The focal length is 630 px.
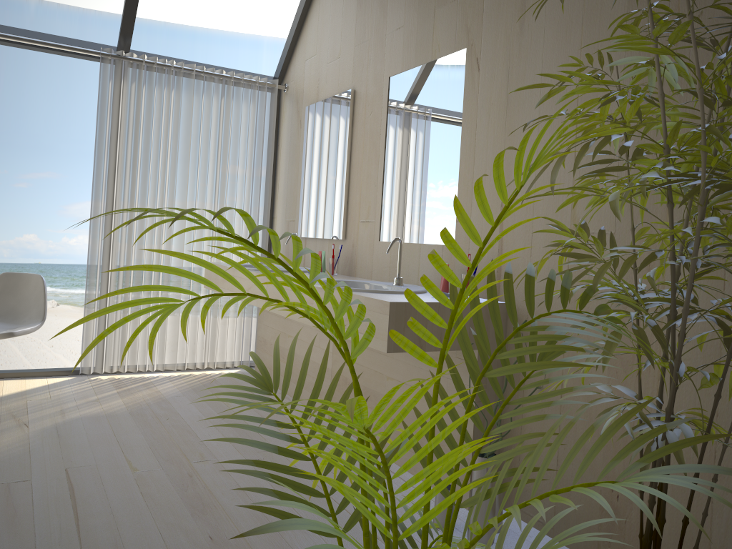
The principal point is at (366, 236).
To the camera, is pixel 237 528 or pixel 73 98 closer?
pixel 237 528

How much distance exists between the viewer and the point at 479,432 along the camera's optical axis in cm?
237

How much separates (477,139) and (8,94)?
12.9m

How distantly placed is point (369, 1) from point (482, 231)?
5.56ft

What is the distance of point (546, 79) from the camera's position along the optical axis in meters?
2.32

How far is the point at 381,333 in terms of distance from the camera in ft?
7.23

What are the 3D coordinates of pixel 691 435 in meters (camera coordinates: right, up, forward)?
(0.55, -0.34, 1.07)

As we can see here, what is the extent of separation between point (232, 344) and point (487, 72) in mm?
2748

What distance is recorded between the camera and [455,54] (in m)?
2.82

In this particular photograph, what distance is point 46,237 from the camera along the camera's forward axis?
43.1 ft

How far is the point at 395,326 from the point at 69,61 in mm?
13351

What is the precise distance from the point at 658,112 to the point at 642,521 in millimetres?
864

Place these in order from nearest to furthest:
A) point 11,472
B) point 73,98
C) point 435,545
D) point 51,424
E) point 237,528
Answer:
1. point 435,545
2. point 237,528
3. point 11,472
4. point 51,424
5. point 73,98

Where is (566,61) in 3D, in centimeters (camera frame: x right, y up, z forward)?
(71, 62, 223)

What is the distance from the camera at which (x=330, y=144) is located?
12.6 feet

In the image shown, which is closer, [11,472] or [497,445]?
[497,445]

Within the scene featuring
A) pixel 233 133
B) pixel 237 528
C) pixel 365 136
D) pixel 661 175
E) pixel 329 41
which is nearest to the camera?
pixel 661 175

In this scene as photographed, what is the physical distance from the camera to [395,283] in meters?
2.84

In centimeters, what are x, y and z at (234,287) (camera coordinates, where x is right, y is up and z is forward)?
(-77, -29, 369)

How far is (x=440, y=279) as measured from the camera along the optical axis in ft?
9.24

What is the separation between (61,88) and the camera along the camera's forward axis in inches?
520

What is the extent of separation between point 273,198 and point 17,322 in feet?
6.10

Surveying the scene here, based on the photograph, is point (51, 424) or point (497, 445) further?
point (51, 424)
